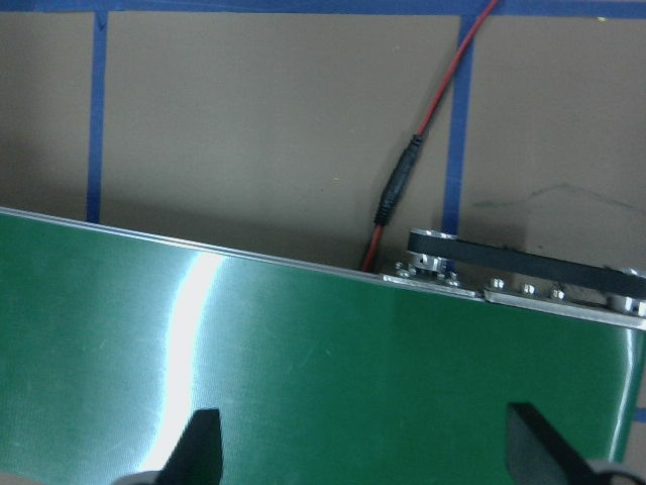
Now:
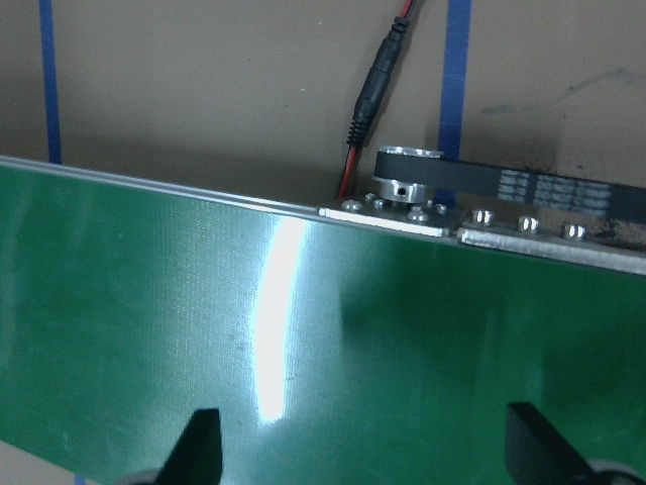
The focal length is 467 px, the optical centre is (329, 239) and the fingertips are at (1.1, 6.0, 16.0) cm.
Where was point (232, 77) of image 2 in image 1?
[275, 164]
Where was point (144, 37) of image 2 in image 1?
[195, 126]
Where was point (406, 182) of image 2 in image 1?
[432, 256]
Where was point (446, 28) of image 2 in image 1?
[448, 145]
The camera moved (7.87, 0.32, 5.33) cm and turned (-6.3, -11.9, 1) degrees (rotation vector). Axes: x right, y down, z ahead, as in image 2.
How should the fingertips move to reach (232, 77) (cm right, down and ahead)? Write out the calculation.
Match in image 1: (275, 164)
Lens distortion: small
Without the rotation = (275, 164) rotated by (6.3, 11.9, -1) degrees = (371, 110)
Disparity in x = 371 − 232 = 139 px
Pixels from centre = 371 − 329 = 42 px
Depth = (focal length × move right − pixels from centre × move ahead) / disparity = (467 × 7.87 − 42 × 5.33) / 139 = (3675.29 − 223.86) / 139 = 3451.43 / 139 = 24.8 cm
Right of the camera = (x − centre x) × depth / focal length = (232 − 329) × 24.8 / 467 = -5.2 cm
Down from the camera = (y − centre y) × depth / focal length = (77 − 239) × 24.8 / 467 = -8.6 cm
From the fingertips = (right, down, depth) − fingertips = (-5.2, -8.6, 24.8) − (1.1, 6.0, 16.0) = (-6.3, -14.6, 8.8) cm
If I closed now, would that point be between the fingertips? no
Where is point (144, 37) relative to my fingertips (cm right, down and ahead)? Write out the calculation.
Match in image 1: (195, 126)
Lens distortion: small
Without the rotation = (195, 126) rotated by (6.3, 11.9, -1) degrees = (291, 77)
Disparity in x = 291 − 144 = 147 px
Pixels from centre = 291 − 329 = -38 px
Depth = (focal length × move right − pixels from centre × move ahead) / disparity = (467 × 7.87 − (-38) × 5.33) / 147 = (3675.29 − (-202.54)) / 147 = 3877.83 / 147 = 26.4 cm
Right of the camera = (x − centre x) × depth / focal length = (144 − 329) × 26.4 / 467 = -10.5 cm
Down from the camera = (y − centre y) × depth / focal length = (37 − 239) × 26.4 / 467 = -11.4 cm
From the fingertips = (right, down, depth) − fingertips = (-10.5, -11.4, 26.4) − (1.1, 6.0, 16.0) = (-11.6, -17.4, 10.4) cm
If I closed now, would that point be between the fingertips? no
